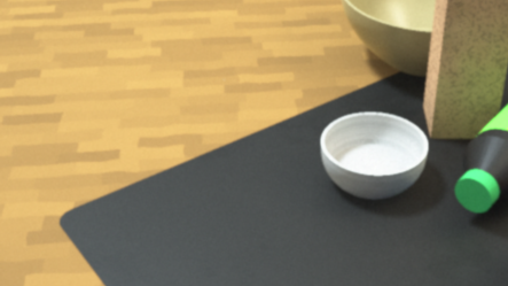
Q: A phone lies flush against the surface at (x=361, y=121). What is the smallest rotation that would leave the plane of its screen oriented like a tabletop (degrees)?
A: 86
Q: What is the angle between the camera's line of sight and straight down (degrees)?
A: 54
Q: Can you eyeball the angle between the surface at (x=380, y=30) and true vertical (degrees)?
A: 10
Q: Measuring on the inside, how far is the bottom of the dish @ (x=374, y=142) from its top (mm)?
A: 27
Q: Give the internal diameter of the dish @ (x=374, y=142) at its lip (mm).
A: 81
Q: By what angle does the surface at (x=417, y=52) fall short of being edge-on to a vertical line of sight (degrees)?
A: 24
